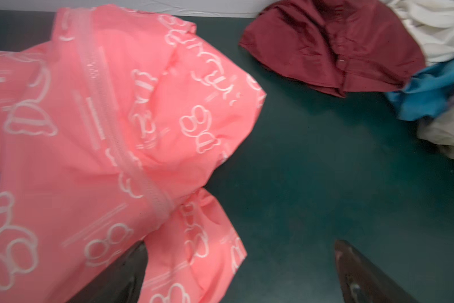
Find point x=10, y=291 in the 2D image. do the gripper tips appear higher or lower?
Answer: In the 2D image, the gripper tips appear higher than point x=10, y=291.
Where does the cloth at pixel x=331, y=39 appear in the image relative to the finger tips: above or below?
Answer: The cloth at pixel x=331, y=39 appears above the finger tips in the image.
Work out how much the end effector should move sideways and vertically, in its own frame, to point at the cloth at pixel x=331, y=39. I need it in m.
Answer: Go 0.184 metres right and 0.094 metres up.
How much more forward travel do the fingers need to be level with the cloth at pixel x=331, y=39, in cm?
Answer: 36.6 centimetres.
